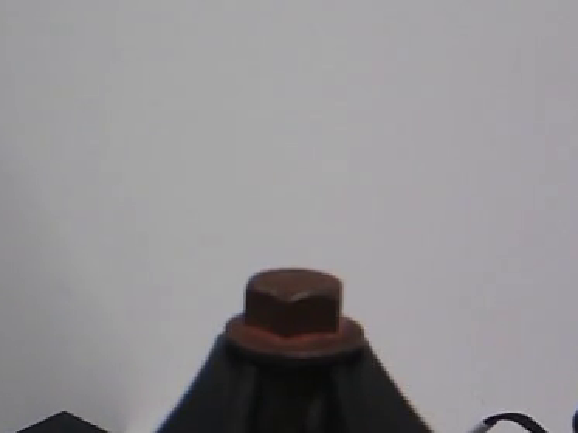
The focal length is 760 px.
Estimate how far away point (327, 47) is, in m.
0.638
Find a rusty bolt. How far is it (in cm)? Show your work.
Location: (292, 304)
Opposite edges: (244, 302), (341, 302)
Span in the image = 341 - 244 = 97 px
Physical span: about 1.4 cm
Depth = focal length * physical span / span in the image = 760 * 1.4 / 97 = 11.0 cm
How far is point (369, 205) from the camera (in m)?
0.644
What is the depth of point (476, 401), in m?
0.631
